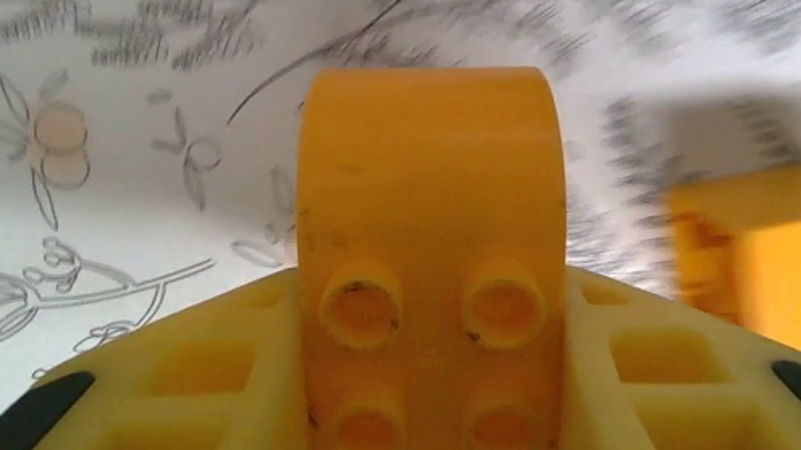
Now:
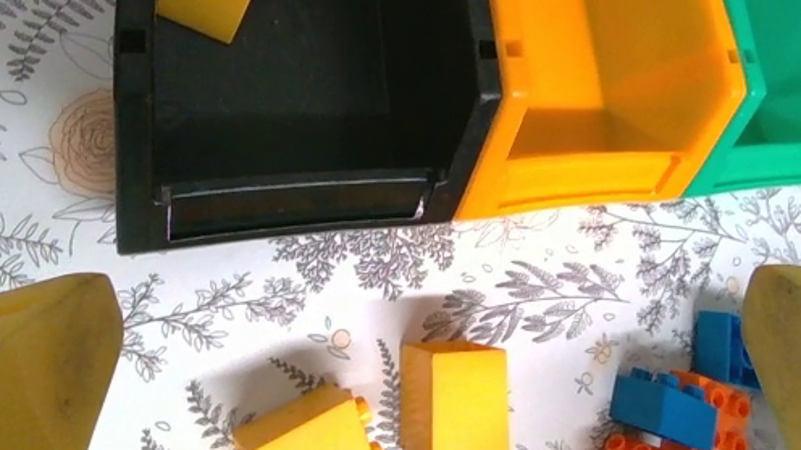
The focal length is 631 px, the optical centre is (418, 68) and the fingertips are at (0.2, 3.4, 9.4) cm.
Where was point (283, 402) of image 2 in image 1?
[747, 170]
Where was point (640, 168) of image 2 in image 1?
out of view
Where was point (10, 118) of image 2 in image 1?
out of view
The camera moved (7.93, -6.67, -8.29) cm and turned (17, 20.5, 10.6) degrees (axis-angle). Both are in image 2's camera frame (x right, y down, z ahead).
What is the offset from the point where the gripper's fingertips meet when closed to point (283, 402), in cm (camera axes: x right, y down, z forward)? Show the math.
Same point in image 1: (747, 170)
Lens distortion: small
Corrected for the turn = (747, 170) rotated by (-17, -20.5, -10.6) degrees = (539, 311)
Disparity in x = 539 − 283 = 256 px
Pixels from centre = 539 − 418 = 121 px
Depth = (focal length × move right − pixels from centre × move ahead) ÷ disparity = (631 × 7.93 − 121 × (-8.29)) ÷ 256 = (5003.83 − (-1003.09)) ÷ 256 = 6006.92 ÷ 256 = 23.5 cm
Right of the camera = (x − centre x) × depth ÷ focal length = (283 − 418) × 23.5 ÷ 631 = -5.0 cm
Down from the camera = (y − centre y) × depth ÷ focal length = (402 − 68) × 23.5 ÷ 631 = 12.4 cm
Offset = (right, down, depth) − fingertips = (-5.0, 12.4, 23.5) − (0.2, 3.4, 9.4) = (-5.2, 9.0, 14.1) cm
Between the fingers? no
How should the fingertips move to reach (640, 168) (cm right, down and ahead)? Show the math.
Same point in image 1: out of view, so can't triangulate
Depth ≈ 27.8 cm
Right of the camera = (x − centre x) × depth ÷ focal length = (640 − 418) × 27.8 ÷ 631 = 9.8 cm
Down from the camera = (y − centre y) × depth ÷ focal length = (168 − 68) × 27.8 ÷ 631 = 4.4 cm
Offset = (right, down, depth) − fingertips = (9.8, 4.4, 27.8) − (0.2, 3.4, 9.4) = (9.6, 1.0, 18.4) cm
Between the fingers? no
